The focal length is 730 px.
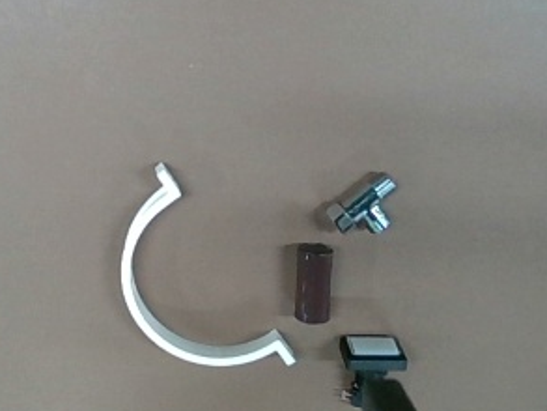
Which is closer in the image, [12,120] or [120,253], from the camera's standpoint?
[12,120]

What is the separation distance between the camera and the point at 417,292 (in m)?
0.644

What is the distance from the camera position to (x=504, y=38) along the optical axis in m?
0.599

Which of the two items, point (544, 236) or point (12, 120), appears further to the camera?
point (544, 236)

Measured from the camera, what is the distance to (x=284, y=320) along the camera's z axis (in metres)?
0.635

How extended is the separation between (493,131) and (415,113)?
69mm

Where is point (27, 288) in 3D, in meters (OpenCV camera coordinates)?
(-0.208, 0.070, 0.599)

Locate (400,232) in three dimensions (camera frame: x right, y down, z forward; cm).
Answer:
(10.5, 2.2, 62.9)

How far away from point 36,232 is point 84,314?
82 mm

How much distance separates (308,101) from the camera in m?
0.590

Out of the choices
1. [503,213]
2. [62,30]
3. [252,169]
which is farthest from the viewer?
[503,213]

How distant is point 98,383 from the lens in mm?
628

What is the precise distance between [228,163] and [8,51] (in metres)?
0.199

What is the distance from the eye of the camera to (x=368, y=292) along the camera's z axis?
0.639 m

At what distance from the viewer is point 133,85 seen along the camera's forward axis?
1.863 ft

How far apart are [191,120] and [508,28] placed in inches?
10.51

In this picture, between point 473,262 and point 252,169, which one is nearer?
point 252,169

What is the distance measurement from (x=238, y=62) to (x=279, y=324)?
22.6 cm

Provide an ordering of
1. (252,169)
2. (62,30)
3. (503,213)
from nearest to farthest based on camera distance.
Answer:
(62,30) < (252,169) < (503,213)

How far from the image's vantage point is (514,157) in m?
0.625

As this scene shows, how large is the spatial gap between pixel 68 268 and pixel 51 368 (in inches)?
3.65

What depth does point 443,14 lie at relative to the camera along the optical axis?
0.587m

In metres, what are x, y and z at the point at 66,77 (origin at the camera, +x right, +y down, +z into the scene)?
(-0.166, -0.102, 0.559)
